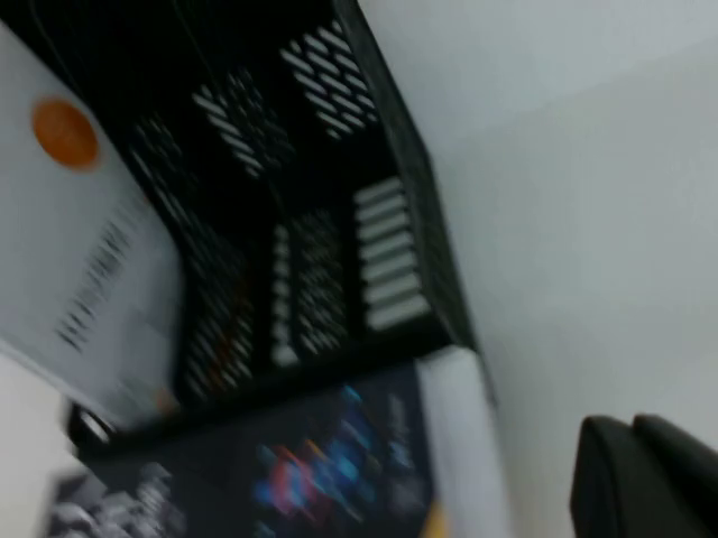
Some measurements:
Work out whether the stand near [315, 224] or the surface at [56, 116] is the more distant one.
the stand near [315, 224]
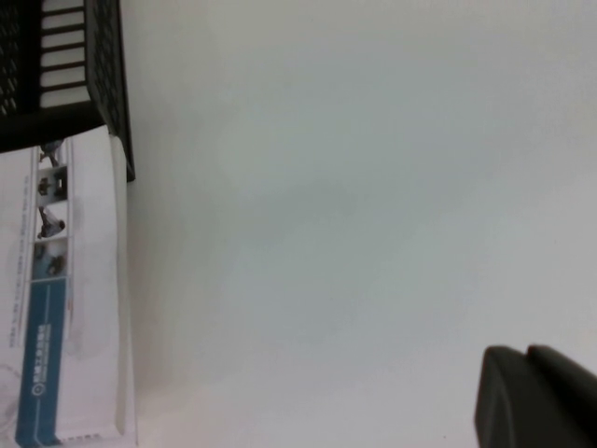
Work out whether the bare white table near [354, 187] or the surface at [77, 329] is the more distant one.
the bare white table near [354, 187]
